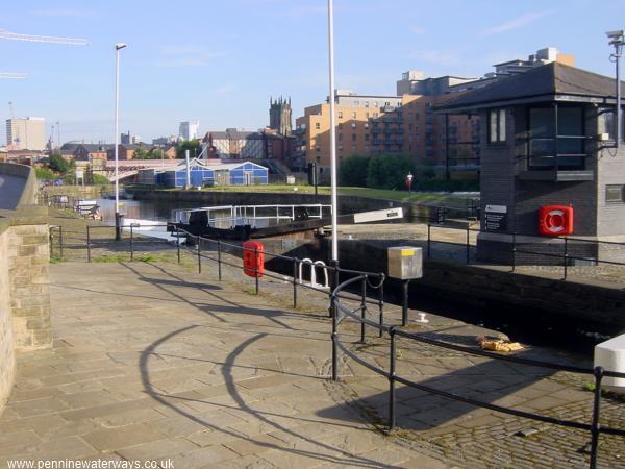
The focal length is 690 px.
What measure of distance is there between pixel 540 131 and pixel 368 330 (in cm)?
1135

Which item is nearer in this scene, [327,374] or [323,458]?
[323,458]

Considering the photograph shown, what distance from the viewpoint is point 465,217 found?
40844 mm

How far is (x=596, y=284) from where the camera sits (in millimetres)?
16266

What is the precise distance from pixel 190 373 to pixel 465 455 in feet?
12.3

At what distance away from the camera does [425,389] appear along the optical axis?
19.2 ft

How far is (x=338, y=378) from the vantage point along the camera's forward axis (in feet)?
26.5

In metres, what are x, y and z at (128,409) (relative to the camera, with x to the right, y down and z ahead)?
(-1.85, 1.76, 6.93)

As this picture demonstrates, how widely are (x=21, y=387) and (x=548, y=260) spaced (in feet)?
50.5

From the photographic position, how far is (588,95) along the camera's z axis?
18.8m

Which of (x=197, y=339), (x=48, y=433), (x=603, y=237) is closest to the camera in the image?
(x=48, y=433)

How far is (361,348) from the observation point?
9.68 meters

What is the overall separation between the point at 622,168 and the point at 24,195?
16319mm

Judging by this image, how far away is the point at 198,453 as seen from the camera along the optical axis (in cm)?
572

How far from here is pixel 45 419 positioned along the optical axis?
6.65 meters

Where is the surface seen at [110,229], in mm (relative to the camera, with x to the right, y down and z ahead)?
(-10672, -248, 36375)

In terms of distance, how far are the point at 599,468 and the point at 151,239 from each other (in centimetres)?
2417

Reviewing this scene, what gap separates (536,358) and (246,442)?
5216 mm

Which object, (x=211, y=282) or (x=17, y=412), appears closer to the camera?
(x=17, y=412)

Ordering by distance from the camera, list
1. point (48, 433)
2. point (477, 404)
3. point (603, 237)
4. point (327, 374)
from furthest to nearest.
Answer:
point (603, 237) → point (327, 374) → point (48, 433) → point (477, 404)

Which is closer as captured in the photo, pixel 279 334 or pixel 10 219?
pixel 10 219

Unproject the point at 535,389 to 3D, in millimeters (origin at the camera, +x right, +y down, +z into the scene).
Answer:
(2520, 1745, 7750)

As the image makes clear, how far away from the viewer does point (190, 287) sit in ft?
49.6
